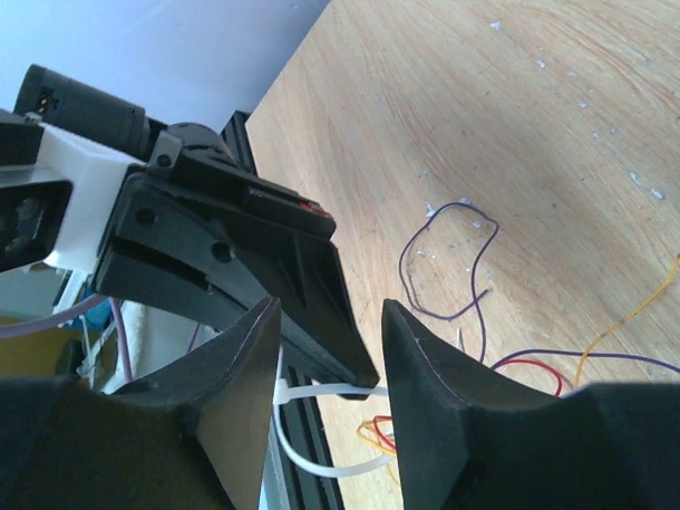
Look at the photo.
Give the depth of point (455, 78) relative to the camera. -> 373mm.
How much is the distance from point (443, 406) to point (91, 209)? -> 177mm.
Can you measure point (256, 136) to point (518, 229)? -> 449mm.
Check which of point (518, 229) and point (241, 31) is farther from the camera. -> Point (241, 31).
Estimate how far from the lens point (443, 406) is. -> 64mm.
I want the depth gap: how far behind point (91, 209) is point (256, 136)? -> 452mm.
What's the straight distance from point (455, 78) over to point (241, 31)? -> 394mm.
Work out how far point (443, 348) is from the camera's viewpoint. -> 99mm.
